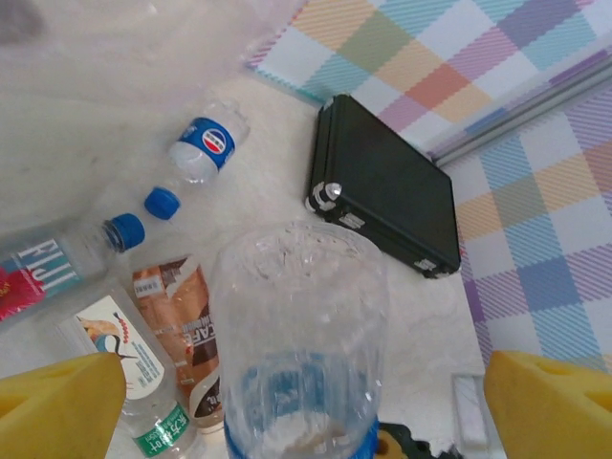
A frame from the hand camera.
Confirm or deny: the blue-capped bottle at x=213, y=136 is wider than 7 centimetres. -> Nope.
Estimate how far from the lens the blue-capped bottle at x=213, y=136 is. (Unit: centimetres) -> 39.6
